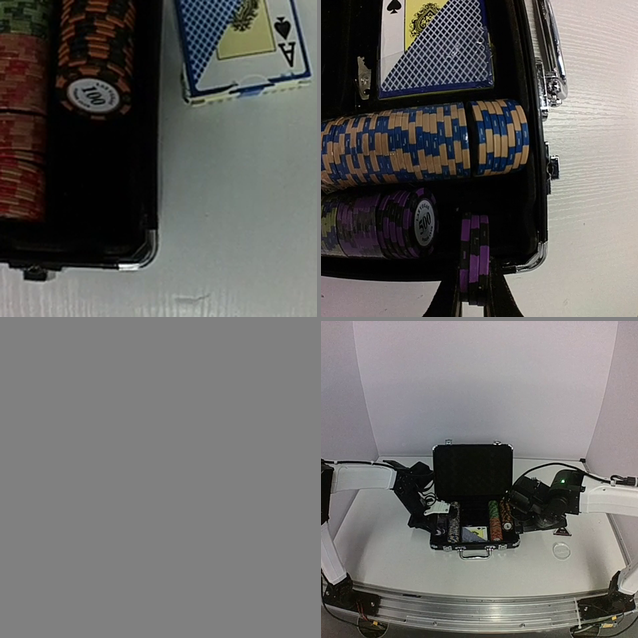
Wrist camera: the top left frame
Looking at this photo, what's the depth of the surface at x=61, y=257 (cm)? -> 21.3 centimeters
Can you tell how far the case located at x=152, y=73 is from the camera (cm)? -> 22.4 centimeters
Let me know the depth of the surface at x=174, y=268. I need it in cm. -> 24.8 centimeters
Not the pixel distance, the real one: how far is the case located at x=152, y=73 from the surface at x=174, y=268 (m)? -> 0.104 meters
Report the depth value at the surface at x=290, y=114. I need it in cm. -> 24.9 centimeters
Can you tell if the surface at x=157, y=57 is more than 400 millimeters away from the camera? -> no
